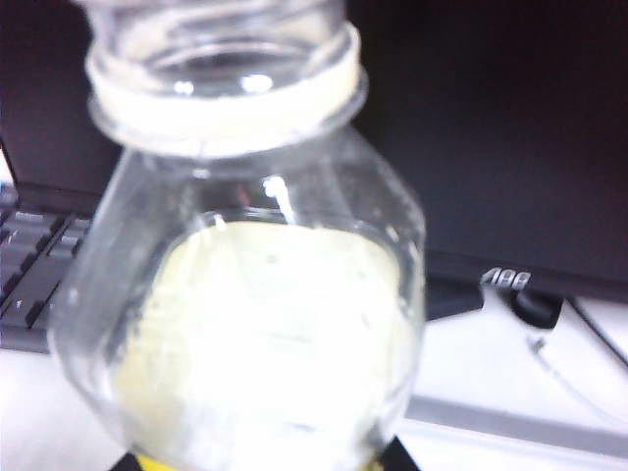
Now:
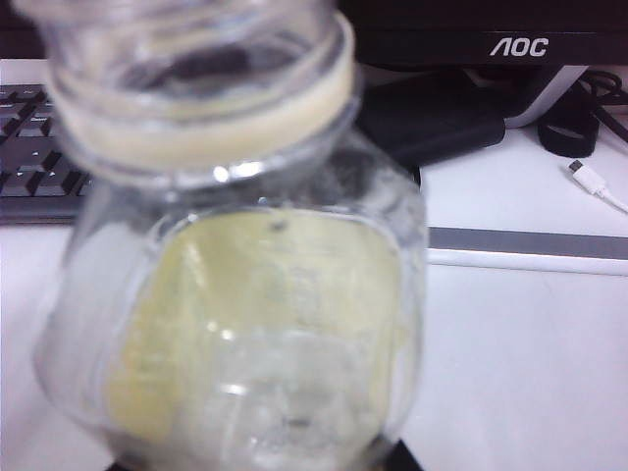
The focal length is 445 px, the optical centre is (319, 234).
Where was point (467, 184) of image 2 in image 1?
[447, 349]
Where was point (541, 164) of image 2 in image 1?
[509, 335]
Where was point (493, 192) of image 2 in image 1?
[468, 361]
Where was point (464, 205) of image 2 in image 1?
[443, 372]
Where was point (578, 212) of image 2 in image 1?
[537, 392]
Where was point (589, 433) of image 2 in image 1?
out of view
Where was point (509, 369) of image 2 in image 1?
out of view
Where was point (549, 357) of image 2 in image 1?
out of view
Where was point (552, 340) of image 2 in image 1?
out of view
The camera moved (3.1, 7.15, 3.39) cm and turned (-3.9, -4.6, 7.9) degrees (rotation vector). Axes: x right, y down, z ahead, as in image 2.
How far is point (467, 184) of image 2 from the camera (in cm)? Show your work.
Match in image 1: (447, 349)
Lens distortion: small
Without the rotation = (447, 349) rotated by (3.9, 4.6, -7.9) degrees = (497, 299)
Shift in y = 299 − 184 = 115 px
Pixels from centre = 299 − 234 = 65 px
Depth = (focal length × move down − pixels from centre × move ahead) / shift = (445 × 7.15 − 65 × 3.39) / 115 = (3181.75 − 220.35) / 115 = 2961.4 / 115 = 25.8 cm
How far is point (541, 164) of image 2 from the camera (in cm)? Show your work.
Match in image 1: (509, 335)
Lens distortion: small
Without the rotation = (509, 335) rotated by (3.9, 4.6, -7.9) degrees = (561, 277)
Shift in y = 277 − 164 = 113 px
Pixels from centre = 277 − 234 = 43 px
Depth = (focal length × move down − pixels from centre × move ahead) / shift = (445 × 7.15 − 43 × 3.39) / 113 = (3181.75 − 145.77) / 113 = 3035.98 / 113 = 26.9 cm
